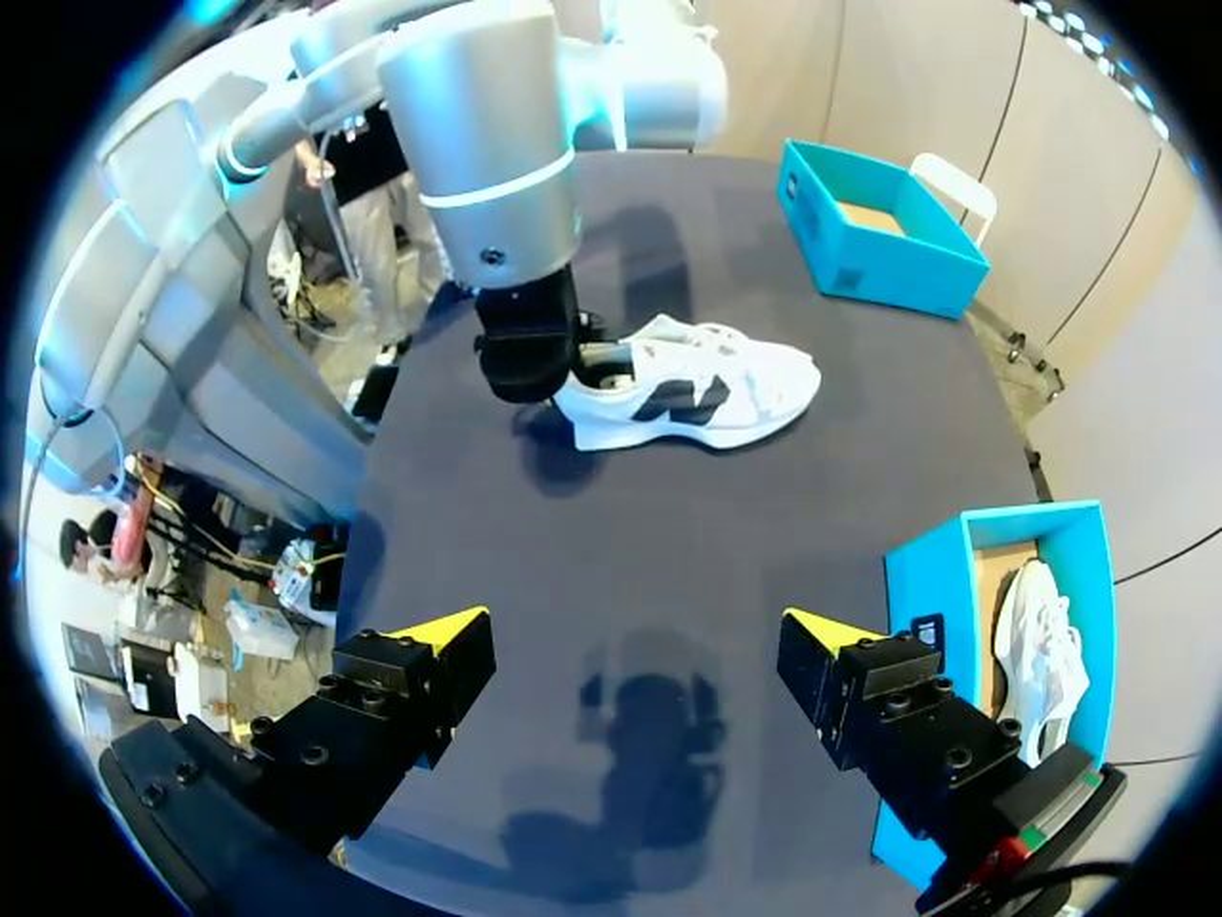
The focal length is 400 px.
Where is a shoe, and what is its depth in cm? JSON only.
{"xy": [722, 390], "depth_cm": 38.6}
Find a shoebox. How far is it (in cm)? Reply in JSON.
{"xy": [881, 239], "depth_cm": 42.6}
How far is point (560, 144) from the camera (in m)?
0.170
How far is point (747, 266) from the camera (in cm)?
57.5
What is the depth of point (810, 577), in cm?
37.7
